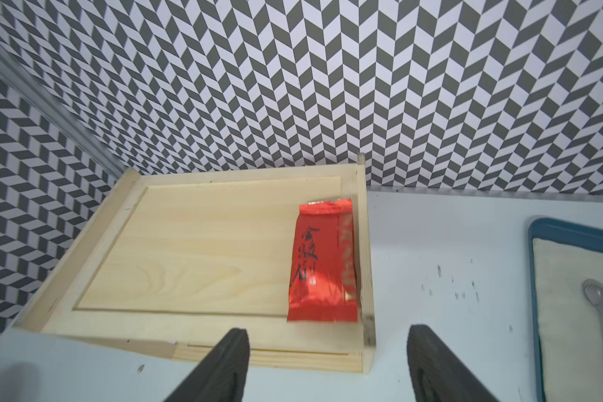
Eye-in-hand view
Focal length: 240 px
Seen from the wrist camera, the red tea bag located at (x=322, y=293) is offset from the fingertips by 1.0 cm right.
In the pointing direction, the distance still to close between the jaws and the red tea bag is 7.1 cm.
